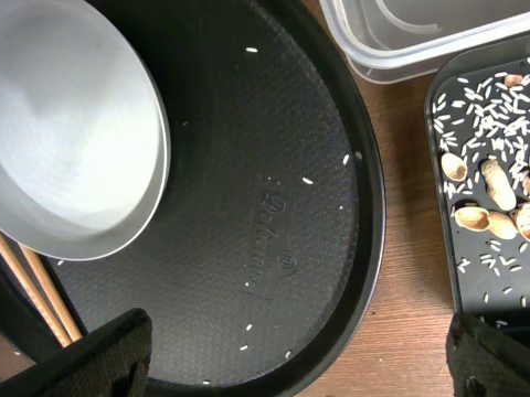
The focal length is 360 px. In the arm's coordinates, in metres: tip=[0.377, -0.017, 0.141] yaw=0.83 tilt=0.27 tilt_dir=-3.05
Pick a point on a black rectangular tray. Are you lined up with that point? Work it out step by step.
Black rectangular tray: at (488, 289)
Spot straight below the gripper: (342, 197)
Gap right in the image ≈ 0.095 m
Gap up in the image ≈ -0.057 m
Image right, in the arm's axes = (cos(yaw), sin(yaw)) = (cos(0.83), sin(0.83)) = (0.675, 0.738)
Image up, in the arm's axes = (-sin(yaw), cos(yaw)) = (-0.738, 0.675)
Move = gap right × image right + gap up × image up = 0.095 × (0.675, 0.738) + (-0.057) × (-0.738, 0.675) = (0.106, 0.032) m
New position = tip + move = (0.377, -0.017) + (0.106, 0.032) = (0.483, 0.015) m
Distance to move = √(0.106² + 0.032²) = 0.111 m
Lined up (within 0.02 m)? 0.111 ≥ 0.02, so no
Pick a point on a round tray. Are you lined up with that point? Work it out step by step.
Round tray: at (267, 221)
Spot straight below the gripper: (342, 197)
Gap right in the image ≈ -0.050 m
Gap up in the image ≈ -0.020 m
Image right, in the arm's axes = (cos(yaw), sin(yaw)) = (cos(0.83), sin(0.83)) = (0.675, 0.738)
Image up, in the arm's axes = (-sin(yaw), cos(yaw)) = (-0.738, 0.675)
Move = gap right × image right + gap up × image up = -0.050 × (0.675, 0.738) + (-0.020) × (-0.738, 0.675) = (-0.019, -0.050) m
New position = tip + move = (0.377, -0.017) + (-0.019, -0.050) = (0.358, -0.067) m
Distance to move = √((-0.019)² + (-0.050)²) = 0.053 m
Lined up (within 0.02 m)? 0.053 ≥ 0.02, so no
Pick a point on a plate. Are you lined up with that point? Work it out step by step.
Plate: at (52, 121)
Spot straight below the gripper: (342, 197)
Gap right in the image ≈ -0.215 m
Gap up in the image ≈ 0.044 m
Image right, in the arm's axes = (cos(yaw), sin(yaw)) = (cos(0.83), sin(0.83)) = (0.675, 0.738)
Image up, in the arm's axes = (-sin(yaw), cos(yaw)) = (-0.738, 0.675)
Move = gap right × image right + gap up × image up = -0.215 × (0.675, 0.738) + 0.044 × (-0.738, 0.675) = (-0.178, -0.129) m
New position = tip + move = (0.377, -0.017) + (-0.178, -0.129) = (0.199, -0.146) m
Distance to move = √((-0.178)² + (-0.129)²) = 0.220 m
Lined up (within 0.02 m)? 0.220 ≥ 0.02, so no
